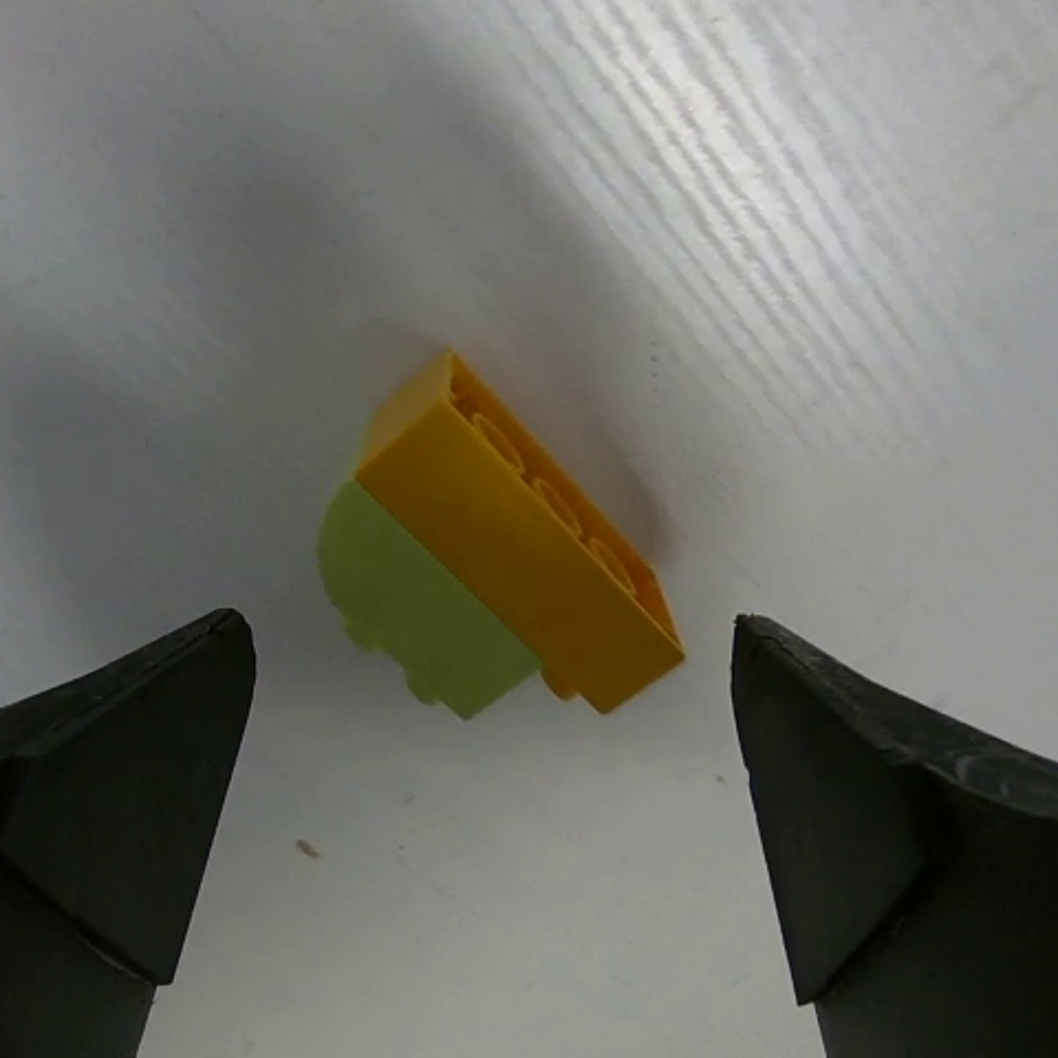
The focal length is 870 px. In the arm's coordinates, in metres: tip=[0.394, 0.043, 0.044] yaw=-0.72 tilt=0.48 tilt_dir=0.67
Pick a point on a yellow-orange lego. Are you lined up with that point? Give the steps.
Yellow-orange lego: pixel (450, 461)
Going straight down, the gripper lands at: (488, 634)
Offset right in the picture: about -0.005 m
Offset up in the picture: about 0.032 m
Picture right, in the arm's axes = (cos(yaw), sin(yaw)) = (cos(-0.72), sin(-0.72)) = (0.752, -0.659)
Picture up, in the arm's axes = (-sin(yaw), cos(yaw)) = (0.659, 0.752)
Move = offset right * picture right + offset up * picture up = -0.005 * (0.752, -0.659) + 0.032 * (0.659, 0.752) = (0.017, 0.027) m
Target = tip + move = (0.394, 0.043) + (0.017, 0.027) = (0.411, 0.070) m
Distance to move = sqrt(0.017^2 + 0.027^2) = 0.032 m
Lined up (within 0.02 m)? 0.032 >= 0.02, so no
